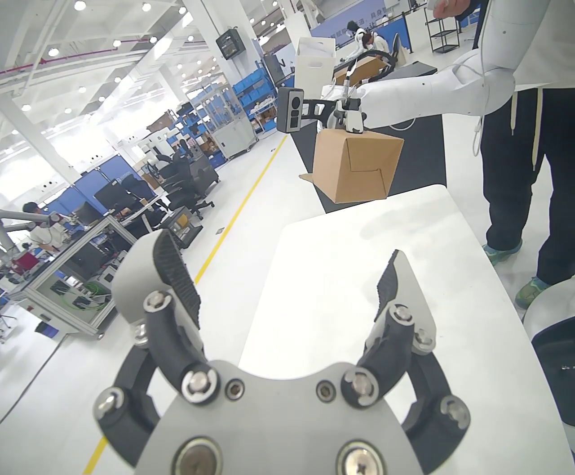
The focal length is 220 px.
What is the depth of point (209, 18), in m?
5.570
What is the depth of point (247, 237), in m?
2.435
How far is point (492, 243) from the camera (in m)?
1.032
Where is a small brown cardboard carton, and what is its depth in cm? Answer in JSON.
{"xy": [354, 167], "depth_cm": 26.9}
